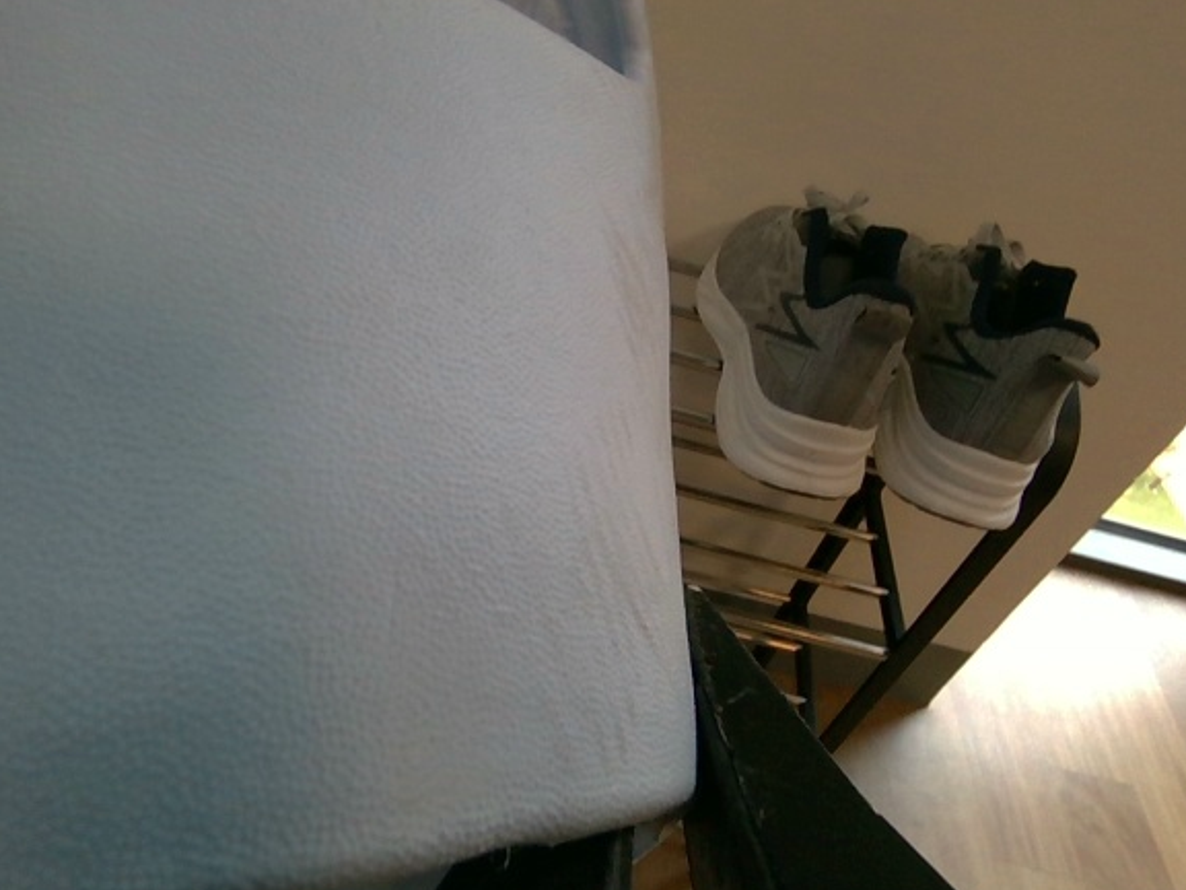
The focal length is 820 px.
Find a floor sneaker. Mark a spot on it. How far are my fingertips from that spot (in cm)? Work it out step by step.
Where the fingertips would meet: pixel (651, 616), depth ≈ 10.0 cm
Floor sneaker: pixel (804, 307), depth ≈ 36.7 cm
Ahead = object depth - fingertip depth = 36.7 - 10.0 = 26.7 cm
Right of the fingertips ≈ 8.9 cm
Down from the fingertips ≈ -7.8 cm
Total distance = √(ahead² + right² + down²) = √(26.7² + 8.9² + (-7.8)²) = 29.2 cm
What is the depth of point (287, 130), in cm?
6.5
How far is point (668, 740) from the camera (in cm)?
7.0
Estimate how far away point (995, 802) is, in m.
0.825
